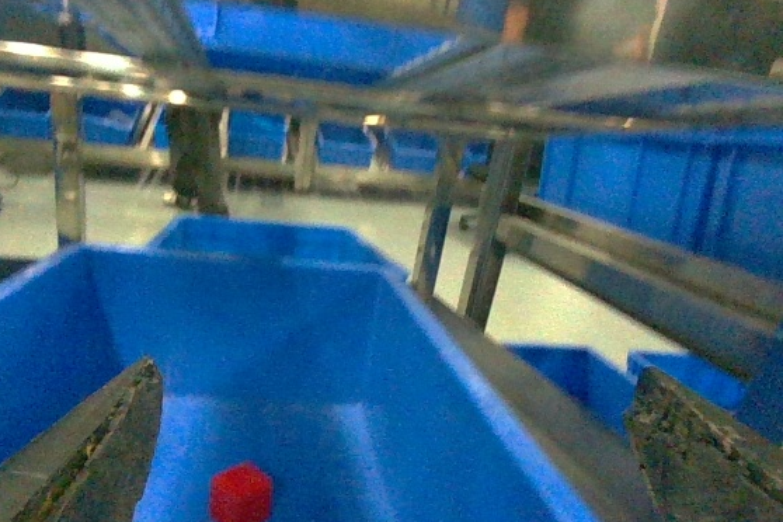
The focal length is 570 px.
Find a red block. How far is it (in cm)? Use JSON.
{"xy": [242, 487], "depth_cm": 43.8}
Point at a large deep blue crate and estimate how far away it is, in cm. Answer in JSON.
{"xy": [213, 235], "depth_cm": 100.3}
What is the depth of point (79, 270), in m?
0.57
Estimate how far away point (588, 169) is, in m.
1.01
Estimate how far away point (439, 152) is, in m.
1.03
